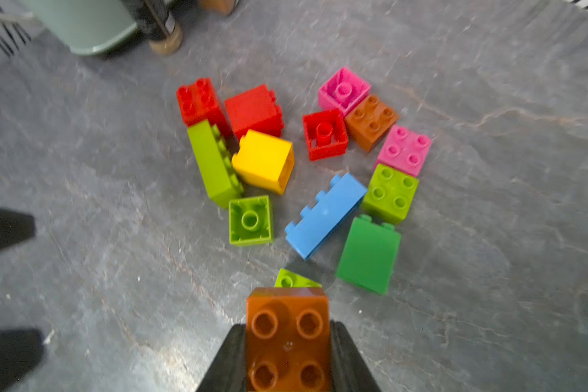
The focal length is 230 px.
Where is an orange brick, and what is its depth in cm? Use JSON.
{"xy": [287, 338], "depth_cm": 8.2}
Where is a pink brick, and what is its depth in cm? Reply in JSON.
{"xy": [405, 148], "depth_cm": 18.1}
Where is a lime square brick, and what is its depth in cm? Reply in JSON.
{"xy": [392, 187], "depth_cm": 17.4}
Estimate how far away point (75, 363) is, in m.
0.18
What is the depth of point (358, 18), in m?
0.25
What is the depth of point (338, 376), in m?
0.07
